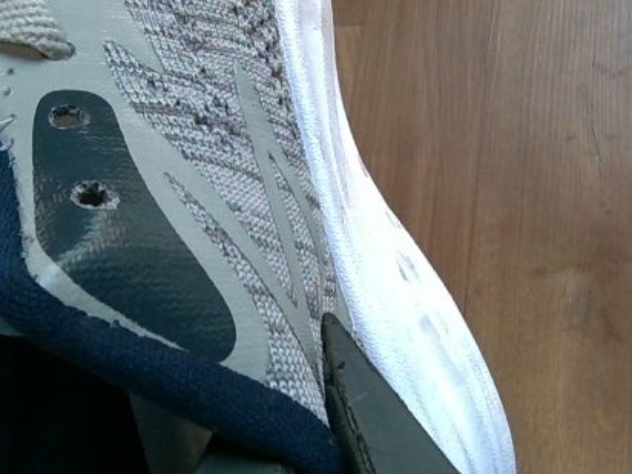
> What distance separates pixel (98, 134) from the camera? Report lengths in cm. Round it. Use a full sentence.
From where the picture was taken, pixel (98, 134) is about 7 cm away.
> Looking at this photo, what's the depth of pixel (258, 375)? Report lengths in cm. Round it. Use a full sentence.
The camera depth at pixel (258, 375) is 7 cm.
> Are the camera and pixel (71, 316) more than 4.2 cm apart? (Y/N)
Y.
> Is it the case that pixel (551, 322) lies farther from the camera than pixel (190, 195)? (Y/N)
Y.
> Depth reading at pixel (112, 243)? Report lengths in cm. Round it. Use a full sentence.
The distance between the camera and pixel (112, 243) comes out to 7 cm.
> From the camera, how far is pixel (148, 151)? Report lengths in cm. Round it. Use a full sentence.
In camera coordinates, pixel (148, 151) has a depth of 8 cm.
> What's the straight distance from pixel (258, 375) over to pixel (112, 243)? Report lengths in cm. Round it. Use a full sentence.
distance from pixel (258, 375) to pixel (112, 243) is roughly 2 cm
